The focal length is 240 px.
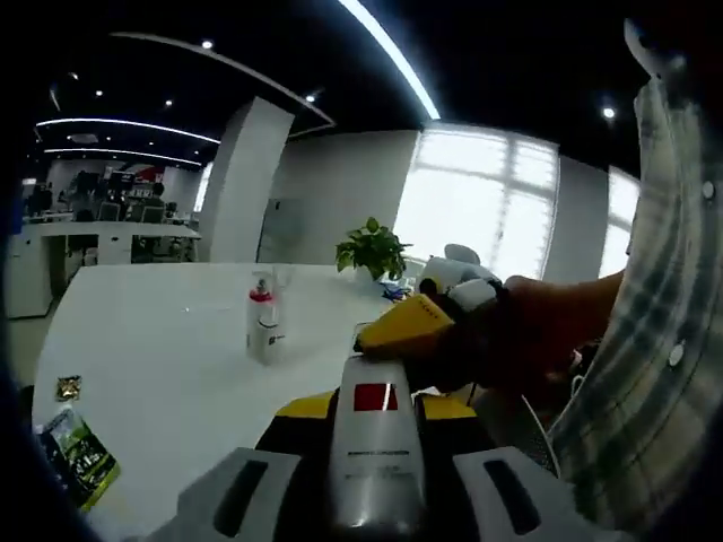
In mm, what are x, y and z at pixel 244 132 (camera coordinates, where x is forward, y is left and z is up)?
(2075, 1505, 1801)

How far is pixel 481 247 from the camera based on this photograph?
2.29 metres

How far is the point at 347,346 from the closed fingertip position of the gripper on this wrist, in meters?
0.47

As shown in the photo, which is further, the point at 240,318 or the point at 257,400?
the point at 240,318

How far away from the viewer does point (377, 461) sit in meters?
0.06

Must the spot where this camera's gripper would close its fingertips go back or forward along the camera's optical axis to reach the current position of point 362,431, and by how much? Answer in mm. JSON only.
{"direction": "back", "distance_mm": 56}

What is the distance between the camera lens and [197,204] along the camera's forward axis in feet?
14.27

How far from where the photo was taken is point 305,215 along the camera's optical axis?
10.630ft

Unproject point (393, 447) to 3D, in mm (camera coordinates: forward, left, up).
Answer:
(62, -6, -50)

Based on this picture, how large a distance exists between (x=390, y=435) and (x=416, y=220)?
2.69m

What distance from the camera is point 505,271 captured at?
2186mm

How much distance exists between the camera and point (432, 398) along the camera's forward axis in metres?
0.10

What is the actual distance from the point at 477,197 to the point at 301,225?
2.38 metres

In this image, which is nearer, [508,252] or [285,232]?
[508,252]

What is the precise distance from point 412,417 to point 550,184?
2.87m

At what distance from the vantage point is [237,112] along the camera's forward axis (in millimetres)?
2110

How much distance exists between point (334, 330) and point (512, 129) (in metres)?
2.96

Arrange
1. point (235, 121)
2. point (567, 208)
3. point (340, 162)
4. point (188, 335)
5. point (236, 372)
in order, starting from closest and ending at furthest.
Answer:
point (236, 372)
point (188, 335)
point (567, 208)
point (235, 121)
point (340, 162)

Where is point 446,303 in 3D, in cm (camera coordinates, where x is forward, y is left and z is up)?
(13.1, -4.2, -1.0)

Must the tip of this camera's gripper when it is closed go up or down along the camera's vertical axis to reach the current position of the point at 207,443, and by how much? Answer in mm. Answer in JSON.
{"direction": "down", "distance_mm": 141}

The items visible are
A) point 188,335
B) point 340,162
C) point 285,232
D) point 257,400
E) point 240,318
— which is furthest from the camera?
point 285,232

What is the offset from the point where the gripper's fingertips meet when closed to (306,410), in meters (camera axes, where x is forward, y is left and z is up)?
(-0.036, 0.025, -0.002)

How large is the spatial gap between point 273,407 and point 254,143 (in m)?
3.00

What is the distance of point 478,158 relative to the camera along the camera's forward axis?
2.24 meters

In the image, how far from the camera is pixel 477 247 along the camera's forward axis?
91.05 inches

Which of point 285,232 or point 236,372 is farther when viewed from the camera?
point 285,232

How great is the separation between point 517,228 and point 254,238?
309.7 centimetres
